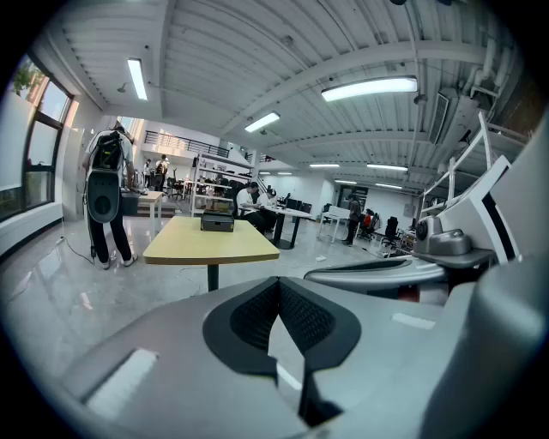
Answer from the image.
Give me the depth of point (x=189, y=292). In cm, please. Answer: roughly 166.1 centimeters
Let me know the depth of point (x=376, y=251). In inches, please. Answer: roughly 217.8 inches
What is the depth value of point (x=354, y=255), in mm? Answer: roughly 4667 millimeters
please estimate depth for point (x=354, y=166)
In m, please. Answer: roughly 7.535 meters
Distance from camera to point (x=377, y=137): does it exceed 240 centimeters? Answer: yes
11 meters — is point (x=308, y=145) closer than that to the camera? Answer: yes
